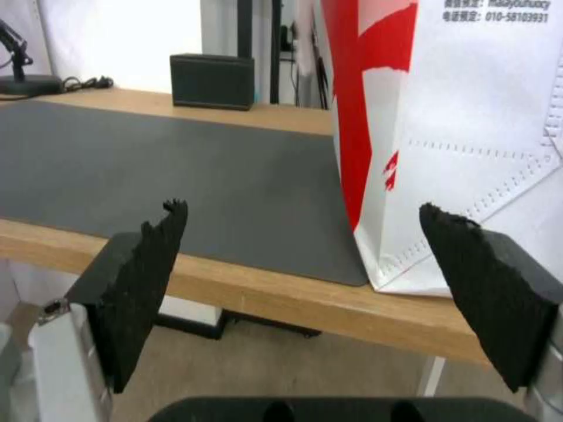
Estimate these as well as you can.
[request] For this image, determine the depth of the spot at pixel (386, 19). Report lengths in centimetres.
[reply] 19.4
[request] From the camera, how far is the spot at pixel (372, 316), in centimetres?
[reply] 22.8
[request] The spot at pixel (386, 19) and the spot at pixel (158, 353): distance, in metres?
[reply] 1.297
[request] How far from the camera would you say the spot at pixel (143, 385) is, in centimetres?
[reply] 109.8
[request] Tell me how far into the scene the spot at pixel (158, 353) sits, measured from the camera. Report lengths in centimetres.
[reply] 120.4
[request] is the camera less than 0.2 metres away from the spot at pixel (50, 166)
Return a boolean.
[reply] False
